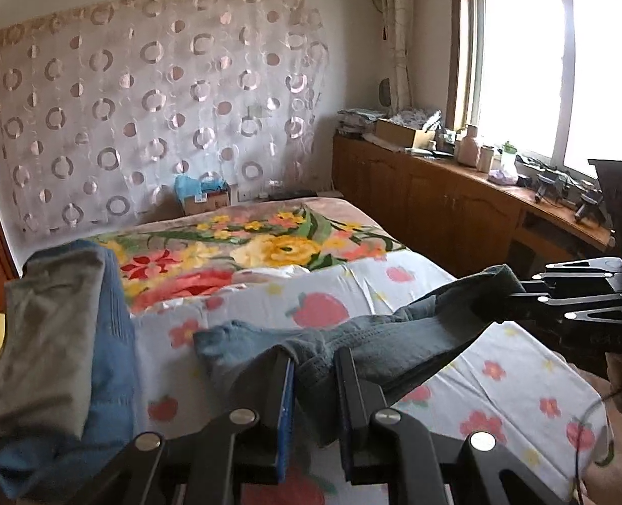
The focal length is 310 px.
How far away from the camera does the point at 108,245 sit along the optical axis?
1.107 metres

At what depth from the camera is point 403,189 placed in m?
1.755

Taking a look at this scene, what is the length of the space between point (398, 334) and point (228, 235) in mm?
1152

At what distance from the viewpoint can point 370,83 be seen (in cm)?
216.3

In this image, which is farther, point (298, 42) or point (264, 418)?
point (298, 42)

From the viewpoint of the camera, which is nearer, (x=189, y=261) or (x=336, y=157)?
(x=189, y=261)

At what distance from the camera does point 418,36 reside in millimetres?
1703

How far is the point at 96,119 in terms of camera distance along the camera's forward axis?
1.400m

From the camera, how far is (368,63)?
2.067 m

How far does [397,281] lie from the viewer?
487 mm

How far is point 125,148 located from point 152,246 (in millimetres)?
911

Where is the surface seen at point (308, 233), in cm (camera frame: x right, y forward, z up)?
(-0.8, 126.6, 7.9)

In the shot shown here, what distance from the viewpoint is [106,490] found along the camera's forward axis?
0.139 feet

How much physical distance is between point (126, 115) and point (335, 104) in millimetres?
1436

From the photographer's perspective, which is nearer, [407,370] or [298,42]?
[407,370]

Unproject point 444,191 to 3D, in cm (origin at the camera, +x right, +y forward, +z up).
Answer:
(68.9, 149.1, 32.9)

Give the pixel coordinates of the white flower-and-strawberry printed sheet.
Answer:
(470, 345)

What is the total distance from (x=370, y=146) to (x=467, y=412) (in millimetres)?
1879
